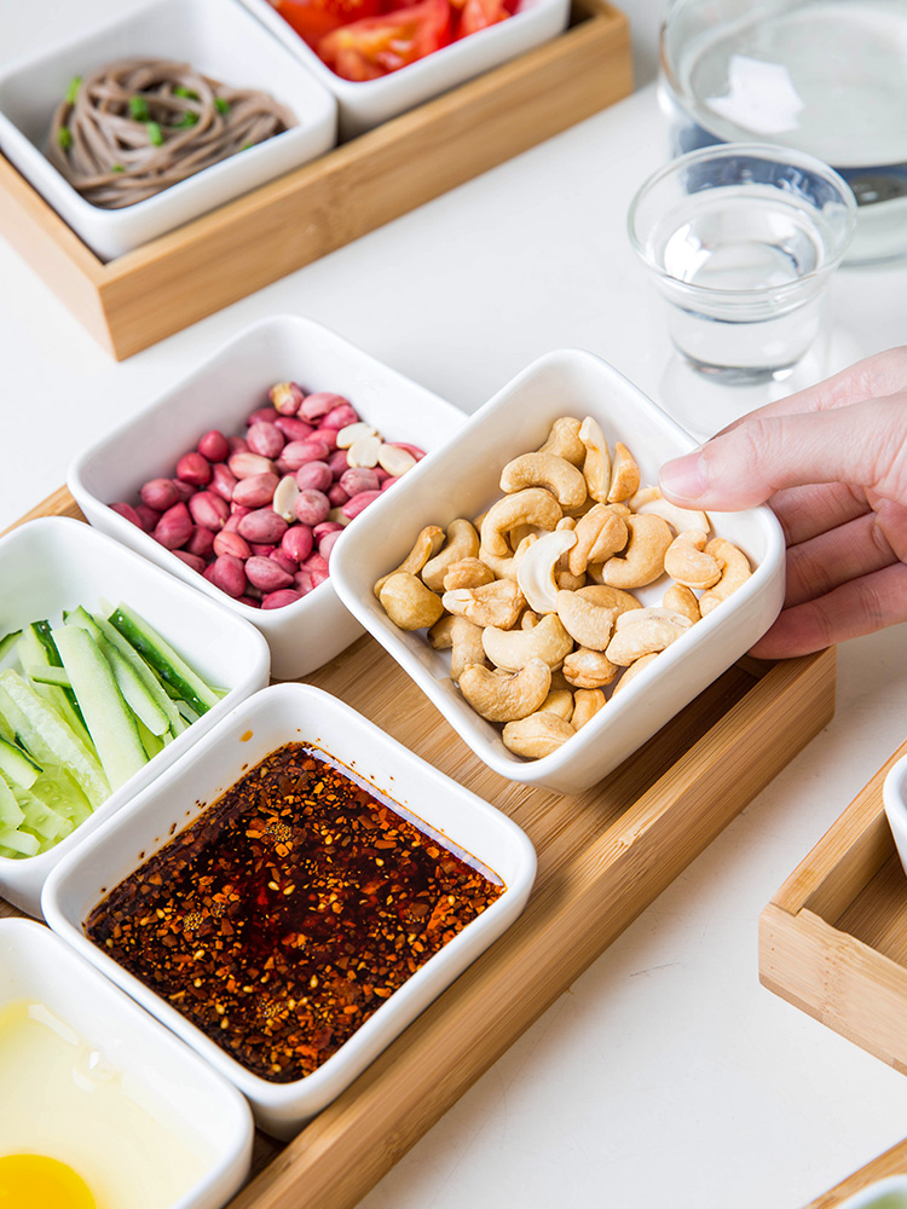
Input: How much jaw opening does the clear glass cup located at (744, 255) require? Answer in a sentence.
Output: I'd put it at 6.9 centimetres.
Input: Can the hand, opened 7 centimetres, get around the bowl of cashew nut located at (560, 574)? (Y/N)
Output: N.
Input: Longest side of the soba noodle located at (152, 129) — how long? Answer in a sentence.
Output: I'd put the soba noodle located at (152, 129) at 7.9 centimetres.
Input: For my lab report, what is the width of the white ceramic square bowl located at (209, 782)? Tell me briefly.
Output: Approximately 10.3 centimetres.
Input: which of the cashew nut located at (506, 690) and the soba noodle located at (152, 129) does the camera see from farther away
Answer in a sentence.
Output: The soba noodle is deeper.
